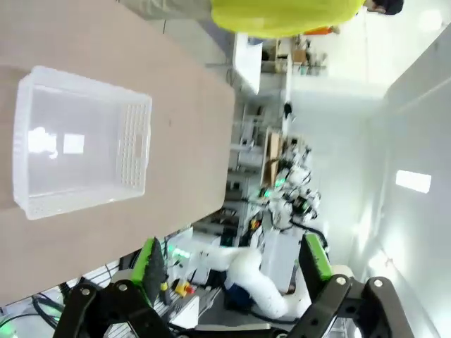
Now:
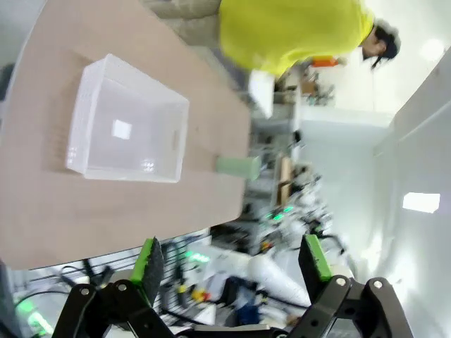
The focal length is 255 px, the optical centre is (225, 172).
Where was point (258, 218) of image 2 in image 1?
[246, 197]
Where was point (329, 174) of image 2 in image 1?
[319, 146]
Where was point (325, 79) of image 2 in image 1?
[317, 48]
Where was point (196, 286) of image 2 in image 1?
[178, 281]
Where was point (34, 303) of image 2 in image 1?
[12, 327]
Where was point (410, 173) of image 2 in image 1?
[403, 151]
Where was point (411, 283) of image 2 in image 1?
[400, 264]
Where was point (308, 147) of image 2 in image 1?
[299, 119]
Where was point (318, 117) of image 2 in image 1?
[310, 88]
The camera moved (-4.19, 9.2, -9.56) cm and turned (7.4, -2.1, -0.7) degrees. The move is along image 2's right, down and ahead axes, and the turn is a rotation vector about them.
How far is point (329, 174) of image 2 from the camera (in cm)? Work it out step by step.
In image 1: (319, 146)
Lens distortion: too large to triangulate
Estimated depth ≈ 460.8 cm
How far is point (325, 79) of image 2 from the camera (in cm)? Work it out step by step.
In image 1: (317, 48)
Lens distortion: too large to triangulate
Estimated depth ≈ 421.1 cm
